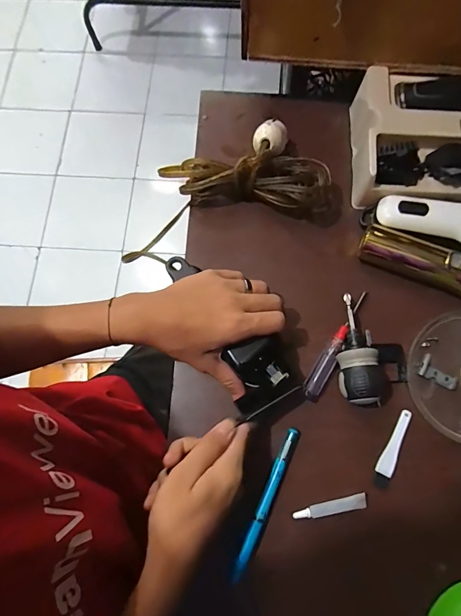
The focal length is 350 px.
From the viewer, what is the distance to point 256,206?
0.408 meters

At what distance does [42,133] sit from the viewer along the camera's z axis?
160.2 cm

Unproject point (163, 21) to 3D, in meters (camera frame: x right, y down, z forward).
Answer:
(-0.290, -1.280, 1.705)

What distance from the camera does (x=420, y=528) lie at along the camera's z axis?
29.6cm

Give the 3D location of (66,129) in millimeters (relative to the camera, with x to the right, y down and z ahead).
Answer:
(-681, -741, 1590)

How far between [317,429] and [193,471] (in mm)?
132

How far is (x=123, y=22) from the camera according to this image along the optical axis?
1.686 m

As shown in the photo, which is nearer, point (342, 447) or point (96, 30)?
point (342, 447)

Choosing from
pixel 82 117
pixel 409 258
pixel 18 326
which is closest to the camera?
pixel 18 326

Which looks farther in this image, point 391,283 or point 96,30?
point 96,30

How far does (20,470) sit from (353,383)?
0.840 ft

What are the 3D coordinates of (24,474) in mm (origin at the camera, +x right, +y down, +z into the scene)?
(-120, 98, 207)

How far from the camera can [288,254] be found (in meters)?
0.395

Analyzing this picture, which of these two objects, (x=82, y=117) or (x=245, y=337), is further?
(x=82, y=117)

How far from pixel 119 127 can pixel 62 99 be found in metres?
0.281

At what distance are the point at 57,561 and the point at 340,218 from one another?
0.395 metres

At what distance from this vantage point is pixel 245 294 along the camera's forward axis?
0.320 metres

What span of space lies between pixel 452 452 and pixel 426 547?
0.291ft

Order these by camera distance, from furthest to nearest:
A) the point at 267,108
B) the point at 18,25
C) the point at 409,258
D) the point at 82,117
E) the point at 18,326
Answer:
the point at 18,25
the point at 82,117
the point at 267,108
the point at 409,258
the point at 18,326

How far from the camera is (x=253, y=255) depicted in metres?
0.397

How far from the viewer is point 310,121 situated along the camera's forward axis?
43.3cm

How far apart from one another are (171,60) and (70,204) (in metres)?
0.811

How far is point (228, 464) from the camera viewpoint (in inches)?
10.73
